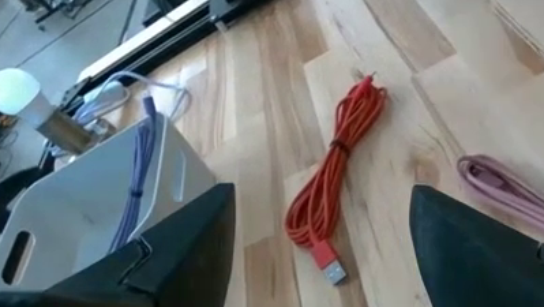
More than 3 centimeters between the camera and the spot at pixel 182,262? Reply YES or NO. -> YES
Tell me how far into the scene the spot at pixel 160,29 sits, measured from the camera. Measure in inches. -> ~30.5 inches
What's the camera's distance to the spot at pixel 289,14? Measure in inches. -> ~22.4 inches
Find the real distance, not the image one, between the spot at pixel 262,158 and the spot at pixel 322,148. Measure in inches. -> ~2.5 inches
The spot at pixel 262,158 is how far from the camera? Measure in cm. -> ~41.6 centimeters
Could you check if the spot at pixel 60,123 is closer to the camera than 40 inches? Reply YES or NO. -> YES
